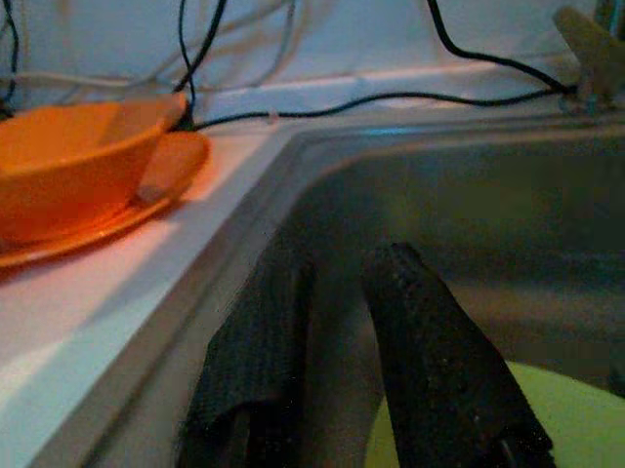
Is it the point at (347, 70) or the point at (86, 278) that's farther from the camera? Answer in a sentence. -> The point at (347, 70) is the farther one.
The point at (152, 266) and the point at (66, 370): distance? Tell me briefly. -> About 7.0 cm.
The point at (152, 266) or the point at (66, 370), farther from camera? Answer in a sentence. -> The point at (152, 266) is more distant.
